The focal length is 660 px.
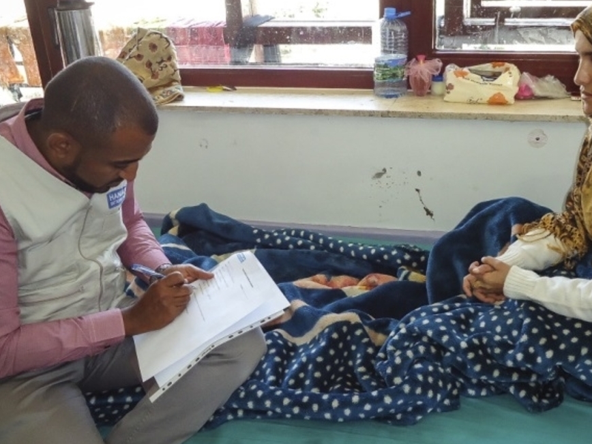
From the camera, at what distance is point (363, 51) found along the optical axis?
2.22 metres

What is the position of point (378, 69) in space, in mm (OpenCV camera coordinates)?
(262, -485, 2078)

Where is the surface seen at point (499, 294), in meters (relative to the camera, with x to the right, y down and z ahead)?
(0.45, 0.16, 1.41)

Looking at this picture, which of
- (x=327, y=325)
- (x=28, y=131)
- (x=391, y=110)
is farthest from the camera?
(x=391, y=110)

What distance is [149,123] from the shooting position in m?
1.11

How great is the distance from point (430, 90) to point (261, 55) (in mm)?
621

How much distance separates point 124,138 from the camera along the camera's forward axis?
108cm

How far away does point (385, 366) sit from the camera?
1.34 metres

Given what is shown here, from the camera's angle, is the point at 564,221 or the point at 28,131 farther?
the point at 564,221

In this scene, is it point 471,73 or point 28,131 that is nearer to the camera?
point 28,131

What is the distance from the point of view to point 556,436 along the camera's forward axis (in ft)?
3.97

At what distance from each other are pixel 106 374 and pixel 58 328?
0.72 feet

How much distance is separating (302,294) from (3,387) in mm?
699

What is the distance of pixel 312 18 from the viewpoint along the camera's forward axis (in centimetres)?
222

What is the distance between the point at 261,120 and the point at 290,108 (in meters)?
0.12

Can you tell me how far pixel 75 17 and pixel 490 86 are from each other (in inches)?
54.3

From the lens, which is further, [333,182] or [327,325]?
[333,182]

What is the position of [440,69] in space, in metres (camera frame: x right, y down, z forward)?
(0.47, -0.49, 2.10)

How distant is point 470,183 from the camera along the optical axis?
2.03 metres

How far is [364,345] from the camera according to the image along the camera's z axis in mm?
1428

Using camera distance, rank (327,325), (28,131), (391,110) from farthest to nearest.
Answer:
(391,110)
(327,325)
(28,131)

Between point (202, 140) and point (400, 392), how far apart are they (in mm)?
1262

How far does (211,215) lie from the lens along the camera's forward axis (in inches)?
77.3
